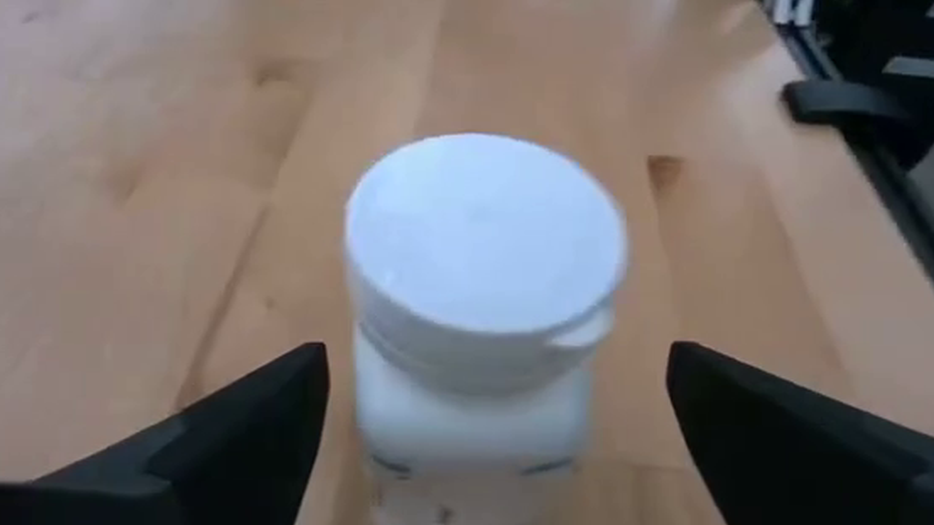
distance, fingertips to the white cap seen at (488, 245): 2 inches
